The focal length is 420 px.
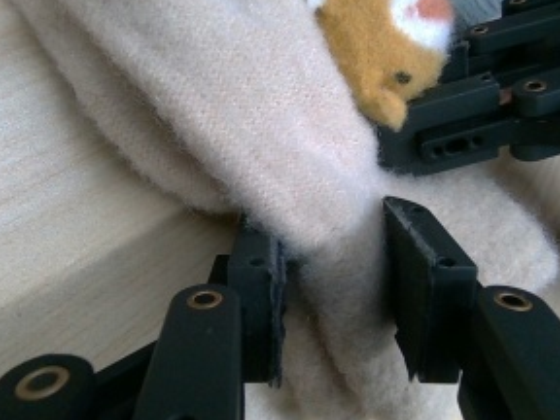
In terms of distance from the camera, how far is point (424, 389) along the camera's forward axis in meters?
0.093

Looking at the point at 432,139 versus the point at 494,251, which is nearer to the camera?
the point at 432,139

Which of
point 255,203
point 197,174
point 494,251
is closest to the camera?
point 255,203

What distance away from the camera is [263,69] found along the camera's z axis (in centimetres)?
8.6

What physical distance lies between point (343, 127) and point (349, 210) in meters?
0.018

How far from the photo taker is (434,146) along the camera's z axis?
0.309 feet

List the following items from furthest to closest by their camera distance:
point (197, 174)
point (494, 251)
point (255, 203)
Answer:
point (494, 251)
point (197, 174)
point (255, 203)

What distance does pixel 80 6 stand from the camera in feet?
0.302

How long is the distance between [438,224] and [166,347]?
55 millimetres

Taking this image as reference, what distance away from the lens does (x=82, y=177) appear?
0.325ft

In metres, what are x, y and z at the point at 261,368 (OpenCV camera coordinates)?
(-0.003, 0.028, 0.075)

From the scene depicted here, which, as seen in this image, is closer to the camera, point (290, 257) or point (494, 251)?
point (290, 257)

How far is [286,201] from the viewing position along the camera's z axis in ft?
0.271

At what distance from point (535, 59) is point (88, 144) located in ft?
0.444

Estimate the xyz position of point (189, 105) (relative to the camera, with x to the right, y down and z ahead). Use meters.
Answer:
(-0.016, -0.019, 0.077)

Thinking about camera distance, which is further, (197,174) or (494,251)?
(494,251)

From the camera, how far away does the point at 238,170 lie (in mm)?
79

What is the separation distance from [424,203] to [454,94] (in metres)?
0.033

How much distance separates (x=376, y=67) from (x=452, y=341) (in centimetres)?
6.8

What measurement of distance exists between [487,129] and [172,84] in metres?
0.067

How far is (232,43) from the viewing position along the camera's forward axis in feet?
0.302

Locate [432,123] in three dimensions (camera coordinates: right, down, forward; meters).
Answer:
(0.034, -0.020, 0.094)

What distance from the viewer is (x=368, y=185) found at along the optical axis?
9.4 cm
